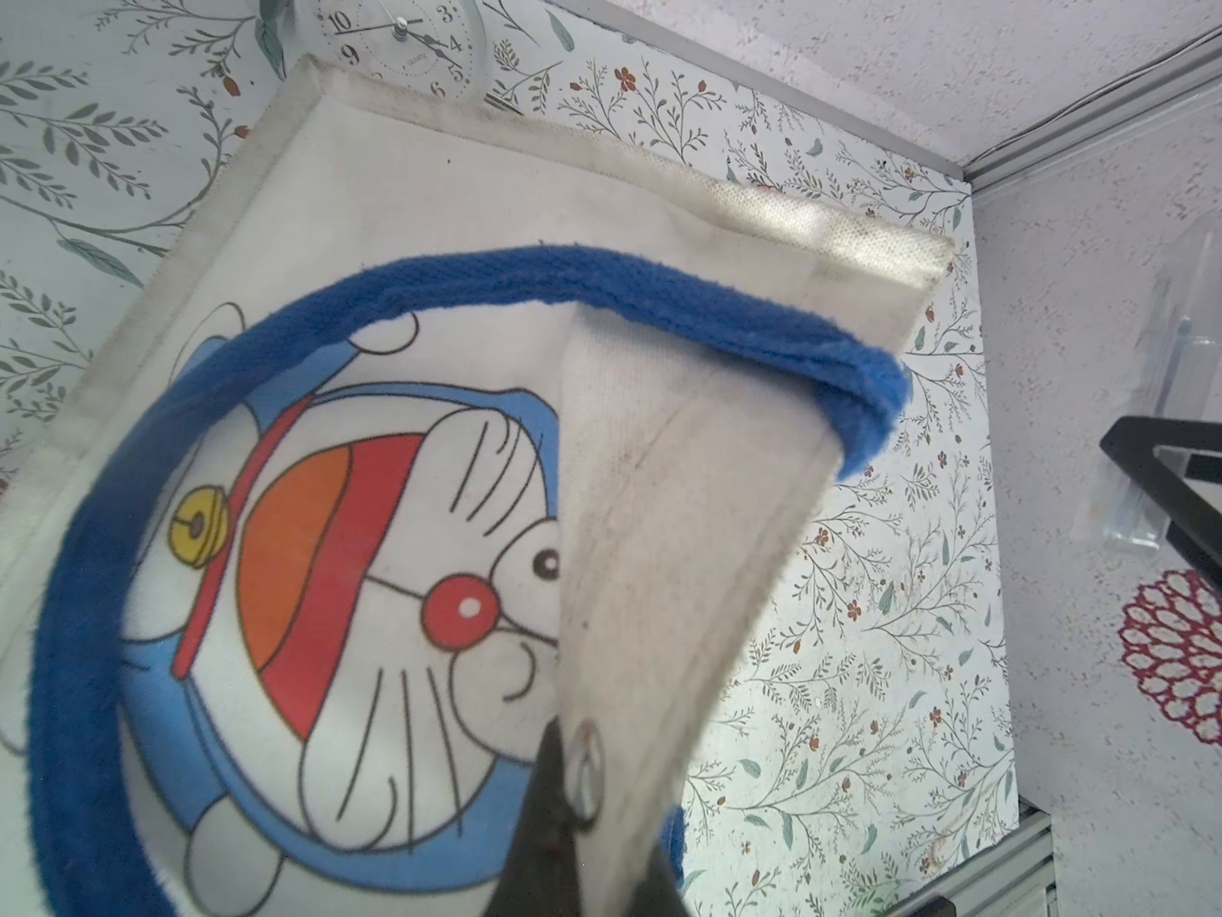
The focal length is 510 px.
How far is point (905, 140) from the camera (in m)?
0.572
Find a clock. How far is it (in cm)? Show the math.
Position in the image: (414, 43)
Endpoints: (306, 49), (486, 49)
Size in pixels = 486 - 306 = 180 px
Physical size ~ 9.7 cm
Depth = focal length * physical size / size in pixels = 510 * 9.7 / 180 = 27.5 cm
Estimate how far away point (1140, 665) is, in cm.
55.2
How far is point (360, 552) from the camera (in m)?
0.129
